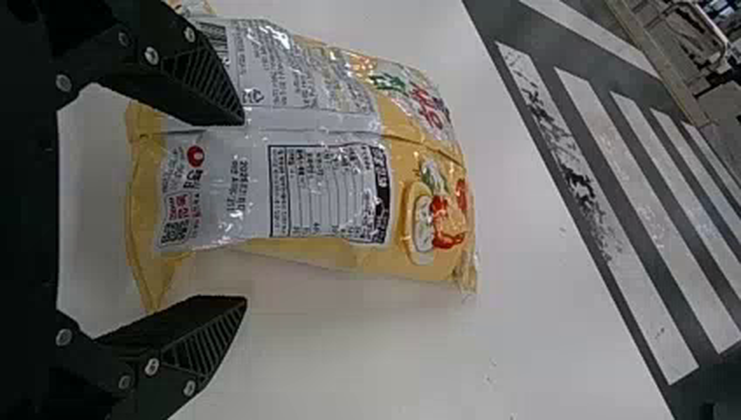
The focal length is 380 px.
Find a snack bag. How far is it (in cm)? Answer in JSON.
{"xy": [327, 188], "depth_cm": 18.5}
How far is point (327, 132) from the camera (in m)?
0.200
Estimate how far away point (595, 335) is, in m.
0.360
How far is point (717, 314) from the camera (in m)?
2.440
